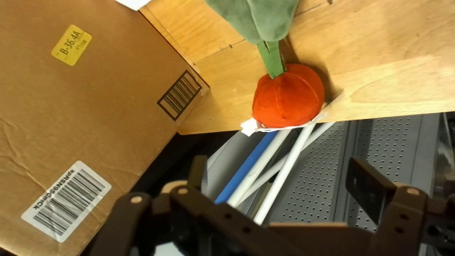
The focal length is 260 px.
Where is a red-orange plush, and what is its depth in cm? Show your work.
Location: (288, 96)
Opposite edges: (253, 96), (324, 96)
Span in pixels = 324 - 253 = 71 px
Actual span ≈ 7.9 cm
Depth = focal length × actual span / span in pixels = 260 × 7.9 / 71 = 28.9 cm
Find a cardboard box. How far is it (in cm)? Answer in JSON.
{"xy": [107, 99], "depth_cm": 33.3}
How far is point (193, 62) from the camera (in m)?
0.407
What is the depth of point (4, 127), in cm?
26.8
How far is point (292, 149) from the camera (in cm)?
96.3
